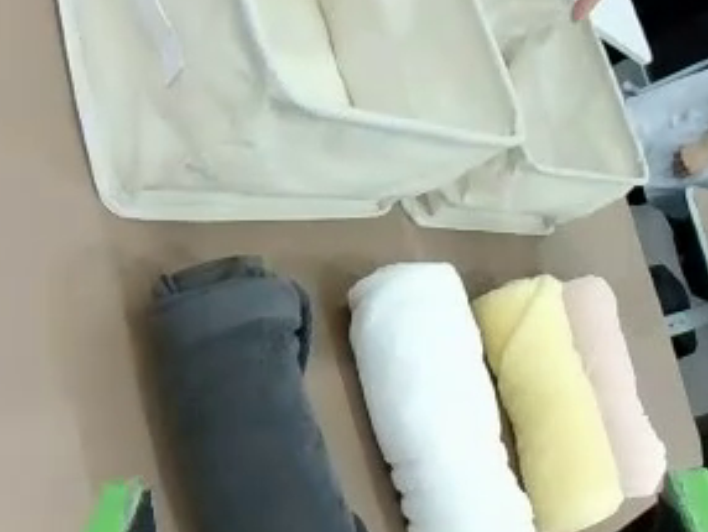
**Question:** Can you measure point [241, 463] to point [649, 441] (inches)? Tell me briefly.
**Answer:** 20.5 in

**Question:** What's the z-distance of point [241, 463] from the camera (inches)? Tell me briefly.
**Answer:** 16.8 in from the camera.

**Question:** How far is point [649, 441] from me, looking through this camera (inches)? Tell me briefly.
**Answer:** About 32.2 in from the camera.

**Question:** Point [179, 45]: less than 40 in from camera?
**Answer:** yes

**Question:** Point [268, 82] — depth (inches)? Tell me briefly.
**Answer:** Roughly 16.2 in.

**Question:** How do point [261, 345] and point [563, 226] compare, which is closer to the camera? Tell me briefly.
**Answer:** That's point [261, 345].

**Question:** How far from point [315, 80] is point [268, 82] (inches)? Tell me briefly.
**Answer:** It comes to 10.6 in.

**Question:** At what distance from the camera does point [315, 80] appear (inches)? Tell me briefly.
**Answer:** Maybe 26.6 in.

